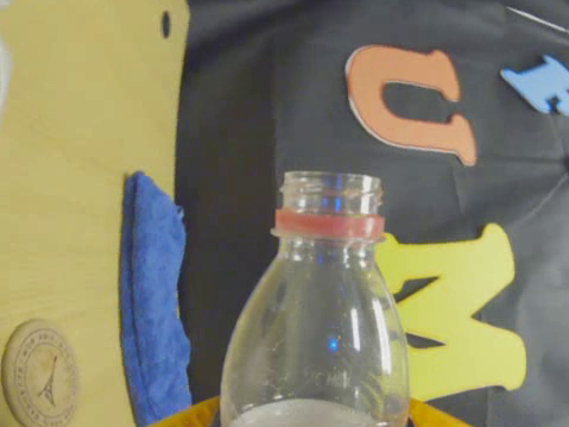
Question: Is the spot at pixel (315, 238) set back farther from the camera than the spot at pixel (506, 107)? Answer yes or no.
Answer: No

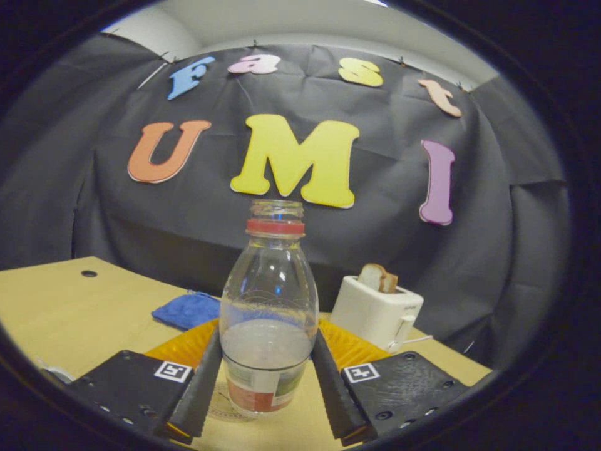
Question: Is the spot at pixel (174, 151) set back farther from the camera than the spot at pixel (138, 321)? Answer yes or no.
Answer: Yes

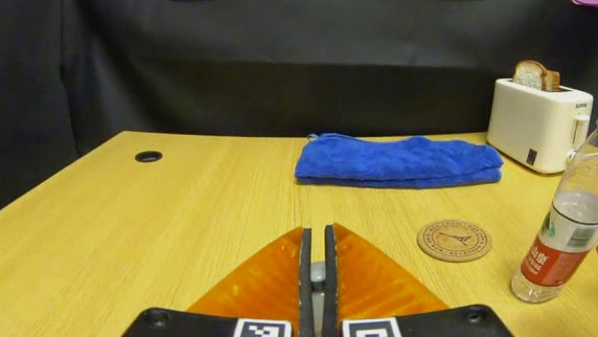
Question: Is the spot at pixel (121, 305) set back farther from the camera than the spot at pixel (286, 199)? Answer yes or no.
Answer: No

